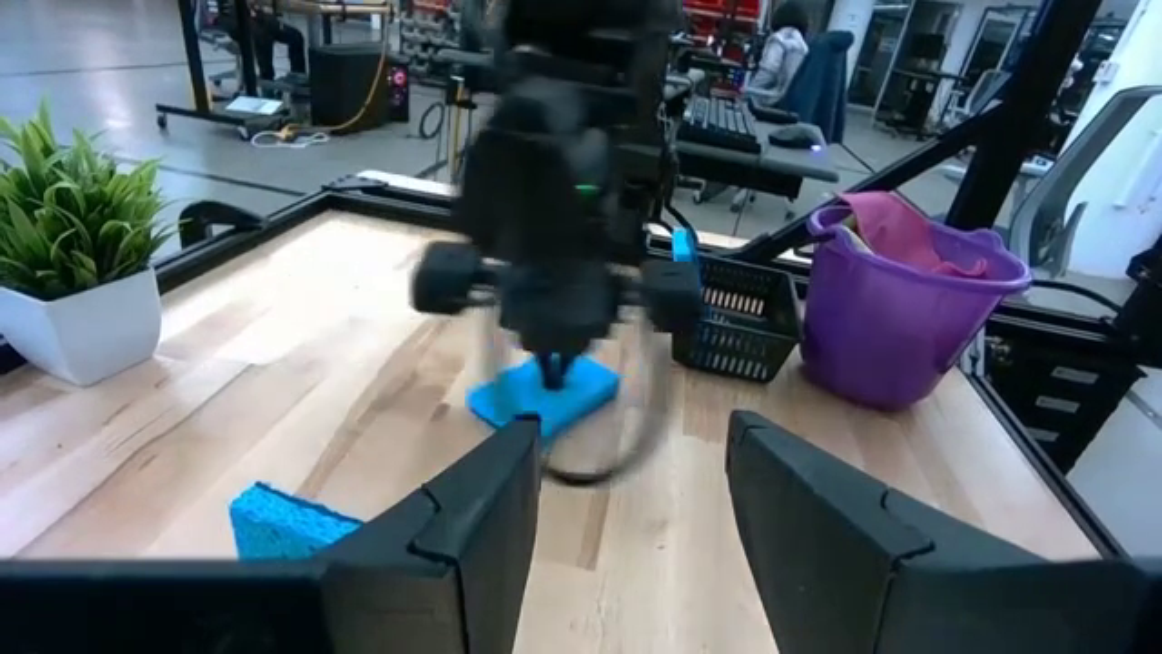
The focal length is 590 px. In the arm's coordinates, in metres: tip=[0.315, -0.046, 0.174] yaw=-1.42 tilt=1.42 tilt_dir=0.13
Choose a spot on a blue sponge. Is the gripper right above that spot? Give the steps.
Blue sponge: pixel (287, 527)
Where the gripper would land: below the image
Error right in the image ≈ -0.114 m
Error up in the image ≈ 0.083 m
Image right, in the arm's axes = (cos(yaw), sin(yaw)) = (cos(-1.42), sin(-1.42)) = (0.150, -0.989)
Image up, in the arm's axes = (-sin(yaw), cos(yaw)) = (0.989, 0.150)
Move = error right × image right + error up × image up = -0.114 × (0.150, -0.989) + 0.083 × (0.989, 0.150) = (0.065, 0.125) m
Goal = tip + move = (0.315, -0.046) + (0.065, 0.125) = (0.380, 0.079) m
Distance to move = √(0.065² + 0.125²) = 0.141 m
Lined up (within 0.02 m)? 0.141 ≥ 0.02, so no
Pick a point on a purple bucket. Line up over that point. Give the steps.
Purple bucket: pixel (894, 320)
Where the gripper would land: below the image
Error right in the image ≈ 0.236 m
Error up in the image ≈ 0.305 m
Image right, in the arm's axes = (cos(yaw), sin(yaw)) = (cos(-1.42), sin(-1.42)) = (0.150, -0.989)
Image up, in the arm's axes = (-sin(yaw), cos(yaw)) = (0.989, 0.150)
Move = error right × image right + error up × image up = 0.236 × (0.150, -0.989) + 0.305 × (0.989, 0.150) = (0.337, -0.188) m
Goal = tip + move = (0.315, -0.046) + (0.337, -0.188) = (0.652, -0.234) m
Distance to move = √(0.337² + (-0.188)²) = 0.386 m
Lined up to begin with (within 0.02 m)? 0.386 ≥ 0.02, so no
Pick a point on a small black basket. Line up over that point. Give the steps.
Small black basket: pixel (739, 344)
Where the gripper would land: below the image
Error right in the image ≈ 0.138 m
Error up in the image ≈ 0.337 m
Image right, in the arm's axes = (cos(yaw), sin(yaw)) = (cos(-1.42), sin(-1.42)) = (0.150, -0.989)
Image up, in the arm's axes = (-sin(yaw), cos(yaw)) = (0.989, 0.150)
Move = error right × image right + error up × image up = 0.138 × (0.150, -0.989) + 0.337 × (0.989, 0.150) = (0.354, -0.086) m
Goal = tip + move = (0.315, -0.046) + (0.354, -0.086) = (0.669, -0.132) m
Distance to move = √(0.354² + (-0.086)²) = 0.364 m
Lined up to begin with (within 0.02 m)? 0.364 ≥ 0.02, so no
